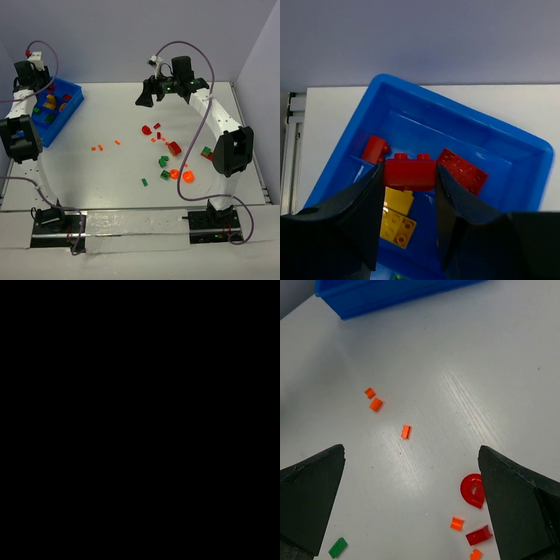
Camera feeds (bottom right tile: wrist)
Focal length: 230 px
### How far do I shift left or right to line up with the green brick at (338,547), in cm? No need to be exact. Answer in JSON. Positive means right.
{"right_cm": -13}

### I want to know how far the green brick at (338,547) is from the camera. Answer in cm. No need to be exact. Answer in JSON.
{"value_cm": 40}

